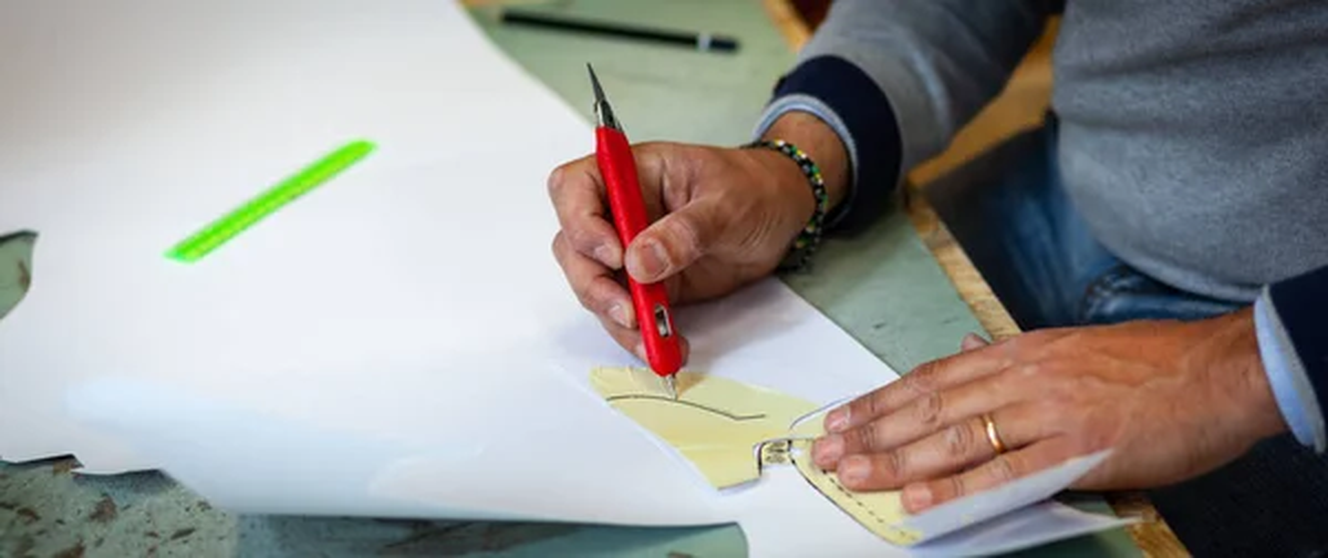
### what is distance of the beaded bracelet to the camera
[A] 0.37 metres [B] 0.80 metres [C] 0.17 metres [D] 0.08 metres
B

### Which has the lower depth value, the spot at pixel 735,58 or the red utility knife?
[A] the spot at pixel 735,58 [B] the red utility knife
B

### At what distance from the camera does the yellow paper pattern appear?
[A] 0.38 metres [B] 0.69 metres
B

### I'd like the distance from the camera to the spot at pixel 1209,16.
[A] 0.74 metres [B] 0.35 metres [C] 0.17 metres [D] 1.54 metres
A

### depth of the spot at pixel 346,233
[A] 0.56 metres [B] 0.81 metres [C] 1.18 metres [D] 1.71 metres
B

### Would you say the spot at pixel 503,328 lies more than 0.5 metres from where the camera is?
[A] Yes [B] No
A

### Any idea how far the red utility knife at 627,229 is from the beaded bracelet at 817,191?
[A] 0.20 metres [B] 0.12 metres
B

